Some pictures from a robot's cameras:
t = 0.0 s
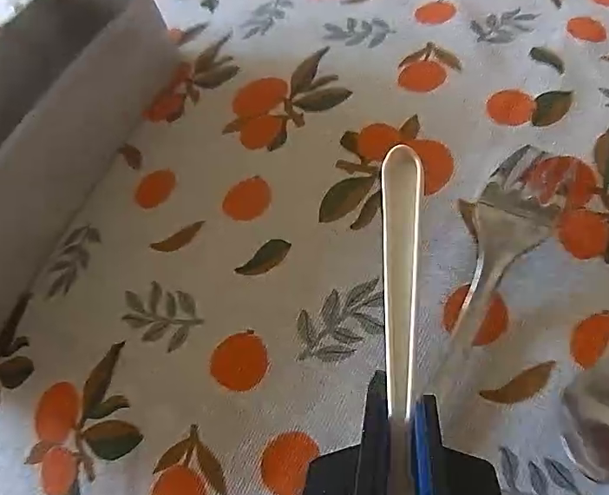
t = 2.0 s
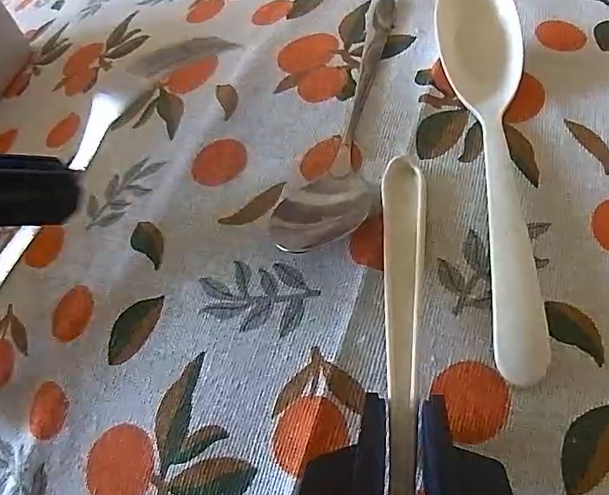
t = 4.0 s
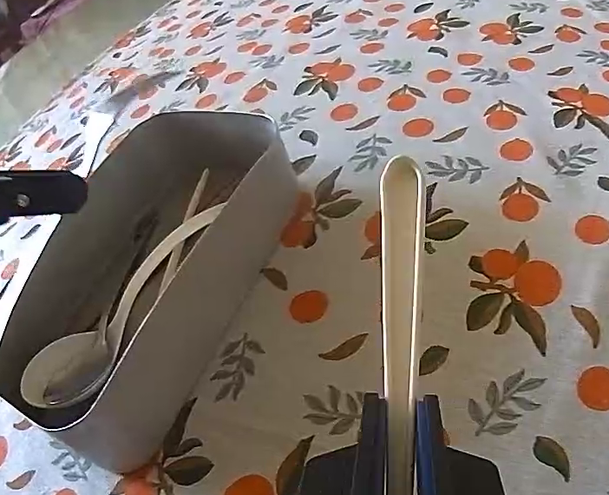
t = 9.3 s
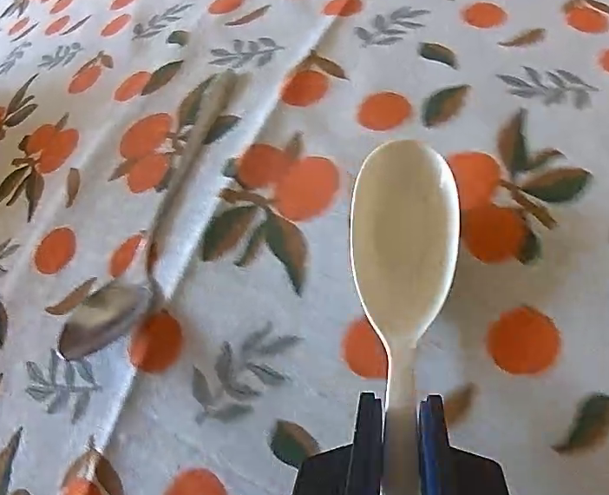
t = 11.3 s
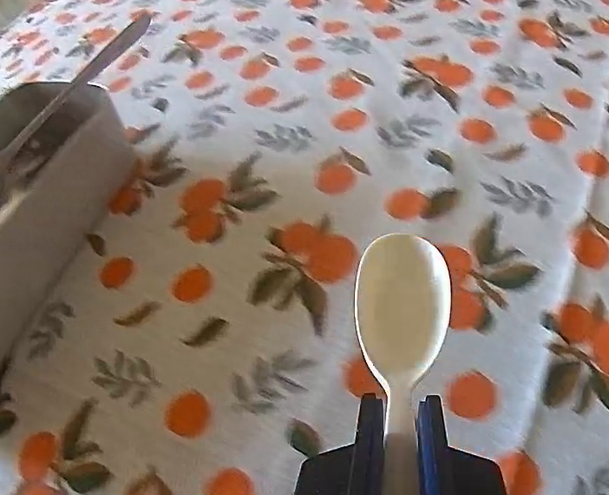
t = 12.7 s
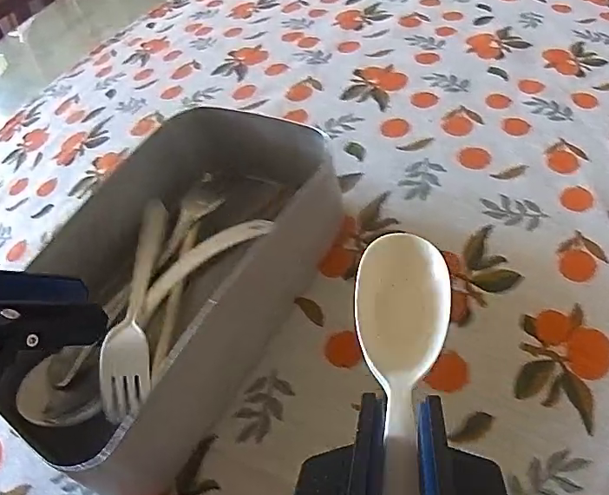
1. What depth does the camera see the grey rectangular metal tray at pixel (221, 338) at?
about 23.0 centimeters
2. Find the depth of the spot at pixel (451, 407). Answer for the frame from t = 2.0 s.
about 12.7 centimeters
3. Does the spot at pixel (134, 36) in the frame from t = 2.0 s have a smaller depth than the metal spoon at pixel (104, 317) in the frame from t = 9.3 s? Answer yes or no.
no
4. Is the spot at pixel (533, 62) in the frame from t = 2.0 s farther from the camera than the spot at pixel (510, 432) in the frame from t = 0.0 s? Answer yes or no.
yes
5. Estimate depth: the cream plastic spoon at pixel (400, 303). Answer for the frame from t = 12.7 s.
about 16.2 centimeters
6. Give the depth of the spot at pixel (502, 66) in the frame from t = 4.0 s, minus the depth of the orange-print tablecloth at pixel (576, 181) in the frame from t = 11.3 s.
12.2 centimeters
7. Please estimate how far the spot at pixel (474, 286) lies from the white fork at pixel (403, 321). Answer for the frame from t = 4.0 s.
about 13.7 centimeters
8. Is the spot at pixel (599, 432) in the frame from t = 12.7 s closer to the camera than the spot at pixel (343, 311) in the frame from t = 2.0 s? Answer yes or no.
no
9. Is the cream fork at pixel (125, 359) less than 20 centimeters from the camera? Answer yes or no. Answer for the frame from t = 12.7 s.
no
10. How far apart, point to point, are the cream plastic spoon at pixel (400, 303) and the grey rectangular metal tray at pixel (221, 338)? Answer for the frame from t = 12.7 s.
about 9.7 centimeters
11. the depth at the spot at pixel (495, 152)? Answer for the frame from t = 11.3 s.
about 28.3 centimeters
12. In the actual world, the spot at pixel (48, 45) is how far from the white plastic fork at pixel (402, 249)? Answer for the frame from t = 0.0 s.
about 29.3 centimeters
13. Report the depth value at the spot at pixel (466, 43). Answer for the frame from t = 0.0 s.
about 23.3 centimeters
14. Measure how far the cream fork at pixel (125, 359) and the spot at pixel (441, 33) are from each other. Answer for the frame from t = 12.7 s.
about 37.7 centimeters
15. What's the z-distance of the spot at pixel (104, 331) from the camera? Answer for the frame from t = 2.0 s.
about 17.0 centimeters
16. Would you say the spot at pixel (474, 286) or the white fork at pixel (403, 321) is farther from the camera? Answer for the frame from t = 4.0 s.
the spot at pixel (474, 286)
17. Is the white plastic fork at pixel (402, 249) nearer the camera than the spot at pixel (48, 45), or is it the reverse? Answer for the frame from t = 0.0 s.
the white plastic fork at pixel (402, 249)
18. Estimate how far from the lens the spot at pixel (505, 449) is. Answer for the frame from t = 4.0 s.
about 19.9 centimeters
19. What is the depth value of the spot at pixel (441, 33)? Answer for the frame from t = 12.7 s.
about 44.3 centimeters
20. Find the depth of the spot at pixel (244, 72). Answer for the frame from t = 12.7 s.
about 45.7 centimeters
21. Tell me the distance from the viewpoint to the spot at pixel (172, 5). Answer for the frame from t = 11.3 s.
about 49.6 centimeters
